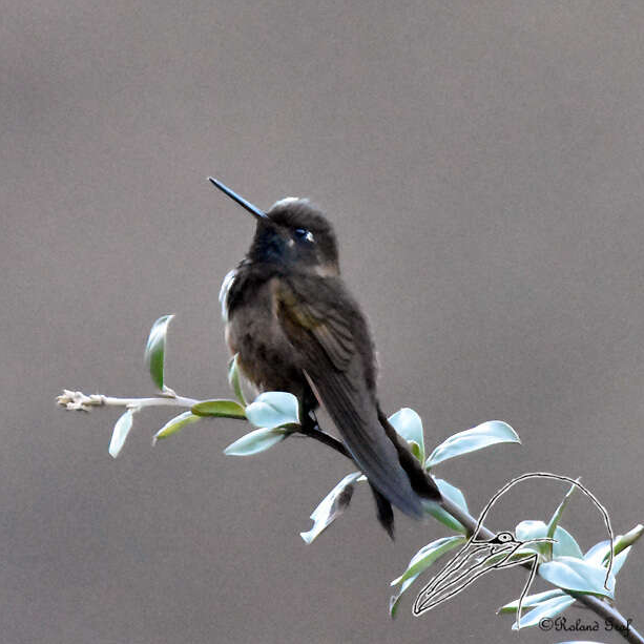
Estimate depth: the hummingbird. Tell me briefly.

The camera is 505 mm from the hummingbird.

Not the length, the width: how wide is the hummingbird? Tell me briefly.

42 mm or so.

